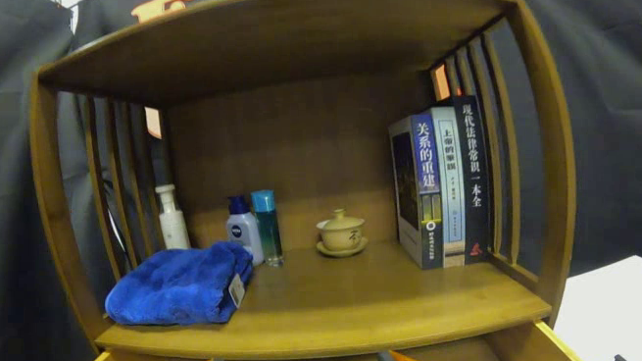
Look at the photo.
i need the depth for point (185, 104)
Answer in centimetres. Point (185, 104) sits about 62.5cm away.
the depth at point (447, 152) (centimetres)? About 42.7cm from the camera.
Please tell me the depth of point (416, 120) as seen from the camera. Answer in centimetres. About 43.2cm from the camera.
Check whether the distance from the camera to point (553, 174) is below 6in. no
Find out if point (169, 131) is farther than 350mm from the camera yes
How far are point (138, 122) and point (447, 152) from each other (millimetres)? About 512mm, straight-line.
